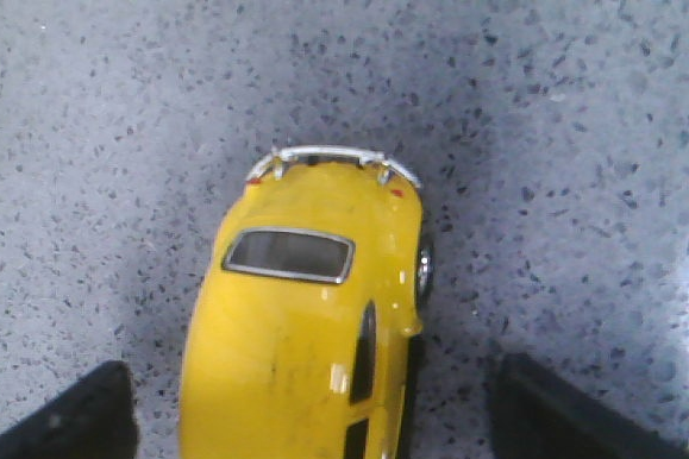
[request] Find the depth of the yellow beetle. Answer in a sentence.
[reply] Its depth is about 10.5 centimeters.
